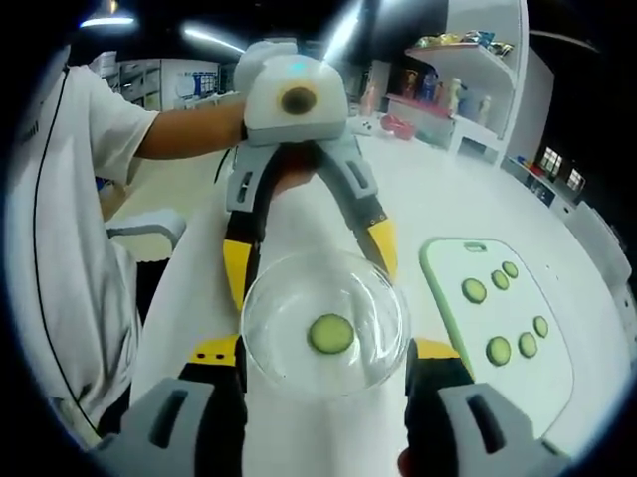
[request] From this vantage point, how far off is the spot at (461, 299)? Use a full sentence.
[reply] The spot at (461, 299) lies at roughly 17.2 cm from the camera.
[request] Okay, how far behind the spot at (312, 332) does the spot at (491, 282) sit? Use a full sentence.
[reply] Depth-wise, the spot at (491, 282) exceeds the spot at (312, 332) by 5.4 cm.
[request] Does the camera see the spot at (250, 318) from a shorter distance than the spot at (238, 367)?
[reply] No
[request] Checking: how far is the spot at (295, 398) from my camera right now? Use a full sentence.
[reply] The depth of the spot at (295, 398) is 10.6 cm.
[request] Along the viewing direction, how far away is the spot at (198, 248)? Use a full sentence.
[reply] The spot at (198, 248) is at a depth of 19.5 cm.
[request] Judging from the image, how far is the spot at (198, 248) from the spot at (250, 318)? Use a full sentence.
[reply] The distance of the spot at (198, 248) from the spot at (250, 318) is about 12.3 cm.
